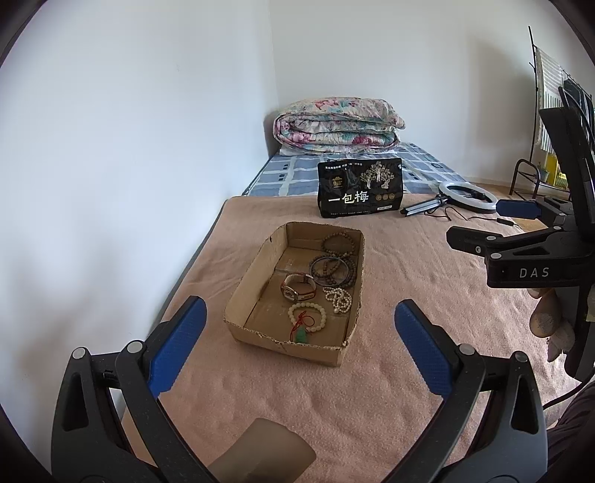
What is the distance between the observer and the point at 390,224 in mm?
559

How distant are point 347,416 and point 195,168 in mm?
591

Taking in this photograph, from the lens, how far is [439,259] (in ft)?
1.407

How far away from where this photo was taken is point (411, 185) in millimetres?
794

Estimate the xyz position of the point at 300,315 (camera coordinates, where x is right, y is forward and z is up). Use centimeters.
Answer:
(0.4, 33.8, -12.6)

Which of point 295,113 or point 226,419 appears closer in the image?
point 226,419

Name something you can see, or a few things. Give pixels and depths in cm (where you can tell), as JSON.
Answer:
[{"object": "green pendant", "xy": [301, 336], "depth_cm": 30.5}, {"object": "shallow cardboard box", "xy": [244, 288], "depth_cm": 34.4}, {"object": "white pearl strand", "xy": [337, 298]}, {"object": "black snack bag", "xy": [359, 192], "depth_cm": 58.3}, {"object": "wristwatch", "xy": [298, 290], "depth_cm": 39.1}, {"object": "folded floral quilt", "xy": [336, 126], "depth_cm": 114.9}]

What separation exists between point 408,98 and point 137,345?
6.330 ft

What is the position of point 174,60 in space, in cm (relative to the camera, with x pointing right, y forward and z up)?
(-28.3, 35.3, 39.7)

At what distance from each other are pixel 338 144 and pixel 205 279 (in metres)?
1.049

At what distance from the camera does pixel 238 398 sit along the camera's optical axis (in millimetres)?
239

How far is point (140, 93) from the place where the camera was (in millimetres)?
286

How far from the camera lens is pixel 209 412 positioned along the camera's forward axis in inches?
8.51

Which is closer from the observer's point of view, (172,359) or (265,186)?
(172,359)

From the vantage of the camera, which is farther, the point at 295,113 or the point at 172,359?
the point at 295,113

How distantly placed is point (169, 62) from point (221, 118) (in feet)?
0.998

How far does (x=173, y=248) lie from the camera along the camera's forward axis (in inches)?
17.09

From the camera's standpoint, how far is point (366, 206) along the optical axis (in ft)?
1.964
